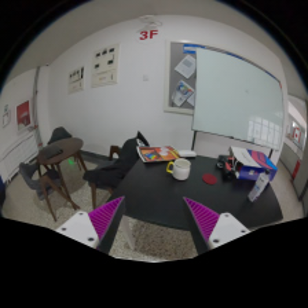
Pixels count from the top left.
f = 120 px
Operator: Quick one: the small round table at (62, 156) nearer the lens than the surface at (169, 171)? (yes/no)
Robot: No
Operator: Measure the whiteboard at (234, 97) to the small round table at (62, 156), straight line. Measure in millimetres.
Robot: ~1787 millimetres
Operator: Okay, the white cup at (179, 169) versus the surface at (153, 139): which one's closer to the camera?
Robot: The white cup at (179, 169)
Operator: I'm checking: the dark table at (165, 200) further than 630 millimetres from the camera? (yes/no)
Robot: No
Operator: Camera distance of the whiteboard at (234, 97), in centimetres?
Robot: ~84.8 centimetres
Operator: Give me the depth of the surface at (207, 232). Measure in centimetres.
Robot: ~7.6 centimetres
